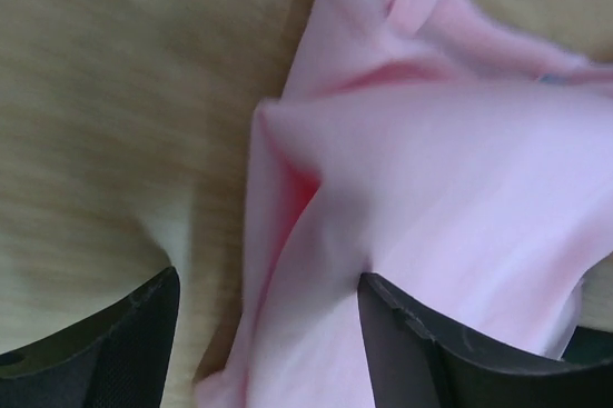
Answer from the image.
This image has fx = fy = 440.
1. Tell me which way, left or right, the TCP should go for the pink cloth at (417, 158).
right
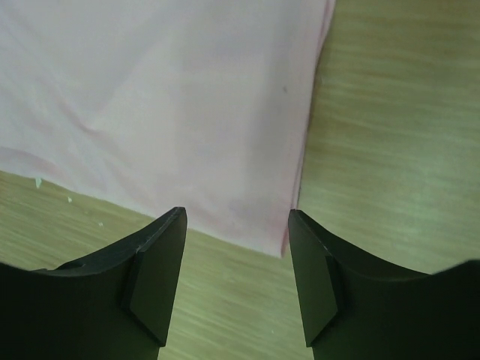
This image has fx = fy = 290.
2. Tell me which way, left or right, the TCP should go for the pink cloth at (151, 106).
left
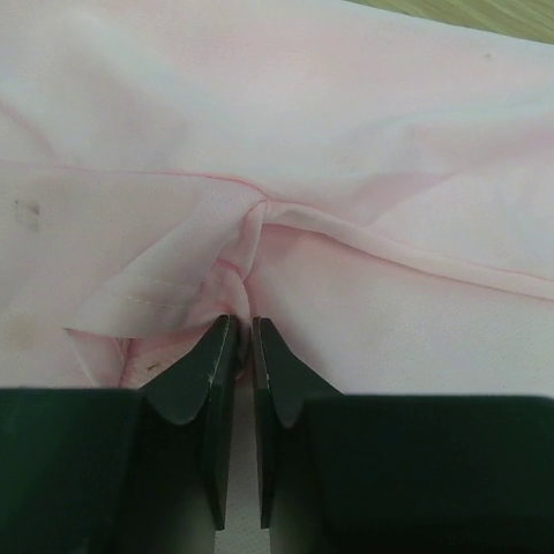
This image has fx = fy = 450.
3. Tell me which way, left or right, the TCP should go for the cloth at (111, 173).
left
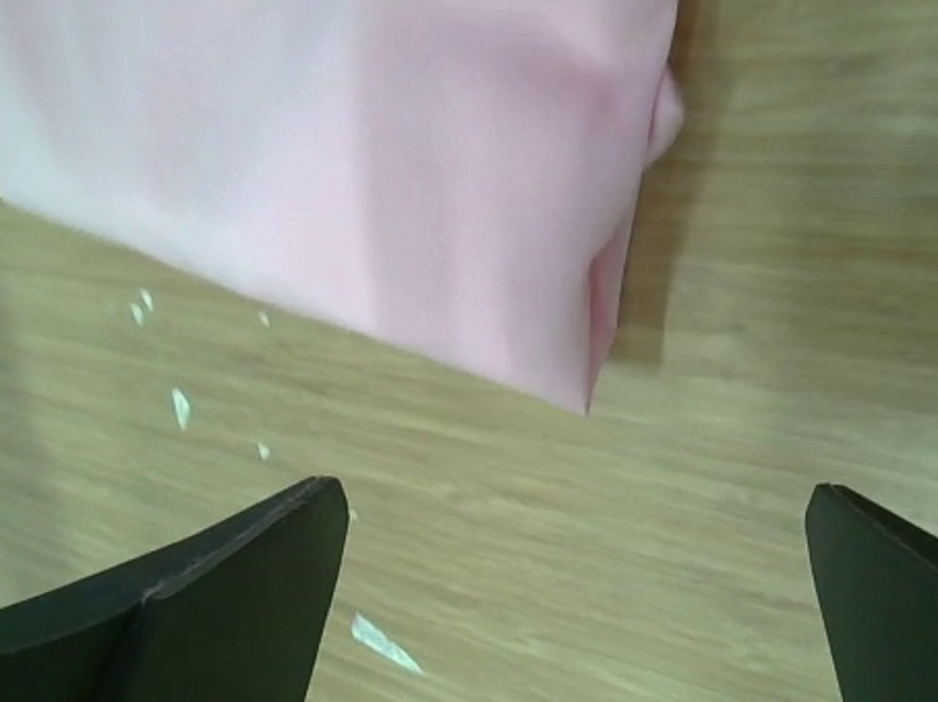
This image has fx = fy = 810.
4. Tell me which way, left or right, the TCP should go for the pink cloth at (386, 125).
left
